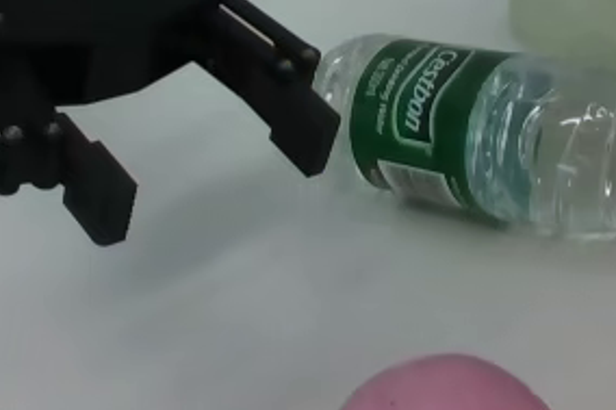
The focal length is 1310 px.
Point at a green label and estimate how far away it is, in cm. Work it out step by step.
Position in the image: (417, 92)
Opposite edges: (406, 196), (438, 43)
Span in pixels = √((438 - 406)² + (196 - 43)²) = 156 px
True span ≈ 5.8 cm
Distance from the camera = focal length × true span / span in pixels = 1310 × 5.8 / 156 = 48.7 cm
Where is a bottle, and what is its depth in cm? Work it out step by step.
Position in the image: (547, 146)
Opposite edges: (537, 231), (570, 66)
Span in pixels = √((570 - 537)² + (231 - 66)²) = 168 px
True span ≈ 5.9 cm
Distance from the camera = focal length × true span / span in pixels = 1310 × 5.9 / 168 = 46.0 cm
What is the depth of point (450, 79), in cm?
46.8
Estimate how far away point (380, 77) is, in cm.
48.7
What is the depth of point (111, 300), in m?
0.525
